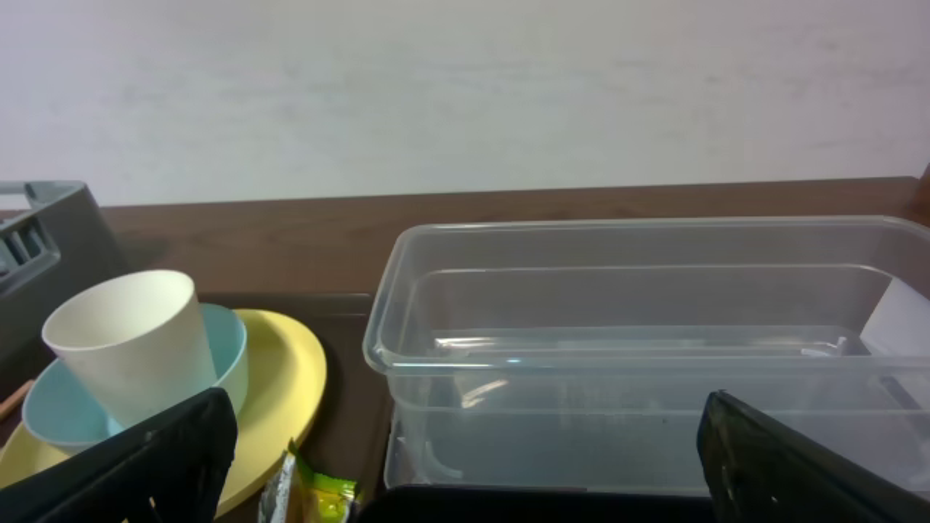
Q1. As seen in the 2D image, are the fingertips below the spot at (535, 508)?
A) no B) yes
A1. A)

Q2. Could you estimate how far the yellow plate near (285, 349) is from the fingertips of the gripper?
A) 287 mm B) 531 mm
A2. A)

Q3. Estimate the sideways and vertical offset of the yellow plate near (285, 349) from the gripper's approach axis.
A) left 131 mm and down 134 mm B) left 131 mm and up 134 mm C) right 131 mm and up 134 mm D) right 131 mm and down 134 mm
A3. A)

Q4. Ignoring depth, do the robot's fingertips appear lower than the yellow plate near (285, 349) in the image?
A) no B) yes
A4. B)

